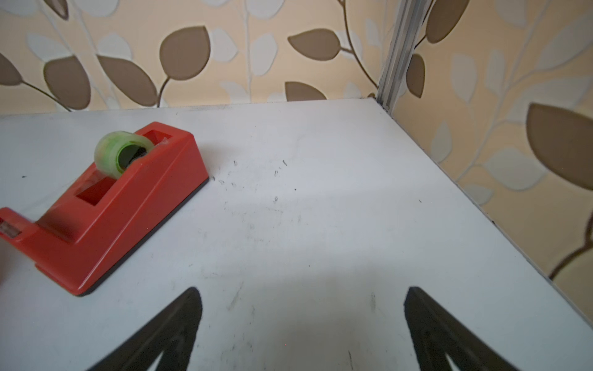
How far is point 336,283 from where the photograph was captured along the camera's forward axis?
0.611 ft

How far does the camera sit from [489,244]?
219 mm

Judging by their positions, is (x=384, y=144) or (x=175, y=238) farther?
(x=384, y=144)

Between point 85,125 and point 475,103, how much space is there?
2.109ft

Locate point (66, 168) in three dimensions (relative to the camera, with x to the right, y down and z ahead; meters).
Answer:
(-0.322, -0.016, 0.281)

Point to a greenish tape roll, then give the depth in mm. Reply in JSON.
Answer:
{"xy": [124, 154], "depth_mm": 187}

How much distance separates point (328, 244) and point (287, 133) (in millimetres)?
209

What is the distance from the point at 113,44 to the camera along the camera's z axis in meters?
0.37

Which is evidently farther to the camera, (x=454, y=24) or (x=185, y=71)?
(x=185, y=71)

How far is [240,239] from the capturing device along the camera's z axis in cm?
21.3

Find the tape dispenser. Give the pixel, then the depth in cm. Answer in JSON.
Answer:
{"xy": [106, 206], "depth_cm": 16.9}

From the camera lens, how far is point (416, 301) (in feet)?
0.27

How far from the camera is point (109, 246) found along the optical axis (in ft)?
0.58

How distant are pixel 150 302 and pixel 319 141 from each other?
0.915 ft

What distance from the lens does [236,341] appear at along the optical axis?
15.5 centimetres

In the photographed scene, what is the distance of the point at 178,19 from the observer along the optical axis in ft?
1.20

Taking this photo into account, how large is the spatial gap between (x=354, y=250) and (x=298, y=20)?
0.40 m

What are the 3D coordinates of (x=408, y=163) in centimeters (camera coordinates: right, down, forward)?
(15.8, -2.4, 31.2)

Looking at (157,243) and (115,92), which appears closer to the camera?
(157,243)
